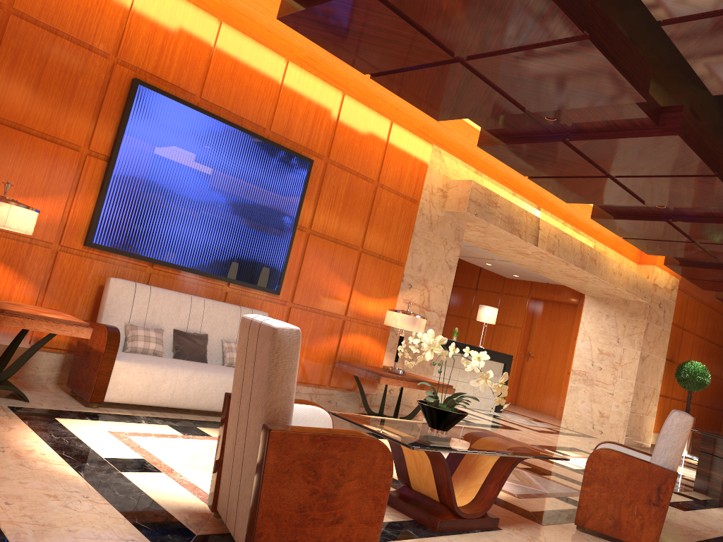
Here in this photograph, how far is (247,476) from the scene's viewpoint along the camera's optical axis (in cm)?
251

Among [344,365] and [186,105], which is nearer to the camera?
[186,105]

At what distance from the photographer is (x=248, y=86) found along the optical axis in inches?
237

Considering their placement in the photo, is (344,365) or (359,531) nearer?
(359,531)

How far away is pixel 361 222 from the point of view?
7159 mm

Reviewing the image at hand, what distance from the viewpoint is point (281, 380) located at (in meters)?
2.45

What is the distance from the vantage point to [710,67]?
4.27 meters

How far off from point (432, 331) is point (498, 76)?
237 centimetres

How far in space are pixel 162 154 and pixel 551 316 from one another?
12054 millimetres

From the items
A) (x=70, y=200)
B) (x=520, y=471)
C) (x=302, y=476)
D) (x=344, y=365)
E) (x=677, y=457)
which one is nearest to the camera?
(x=302, y=476)

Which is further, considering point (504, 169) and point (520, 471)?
point (504, 169)

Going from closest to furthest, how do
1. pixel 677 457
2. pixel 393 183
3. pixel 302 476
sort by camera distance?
1. pixel 302 476
2. pixel 677 457
3. pixel 393 183

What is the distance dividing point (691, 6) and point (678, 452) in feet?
9.40

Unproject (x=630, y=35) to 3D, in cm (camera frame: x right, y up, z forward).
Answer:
(246, 193, 574)

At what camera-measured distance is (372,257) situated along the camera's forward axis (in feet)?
24.0

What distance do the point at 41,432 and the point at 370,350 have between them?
169 inches

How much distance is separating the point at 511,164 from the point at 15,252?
5.24 metres

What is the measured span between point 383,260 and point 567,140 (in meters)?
2.47

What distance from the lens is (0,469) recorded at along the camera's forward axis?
2879mm

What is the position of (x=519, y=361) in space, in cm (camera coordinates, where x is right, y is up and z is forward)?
(387, -284, 1534)

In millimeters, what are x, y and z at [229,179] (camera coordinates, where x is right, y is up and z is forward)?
(-1245, 625, 5884)

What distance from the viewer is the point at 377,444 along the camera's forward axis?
2.52m

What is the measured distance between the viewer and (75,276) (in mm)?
5039
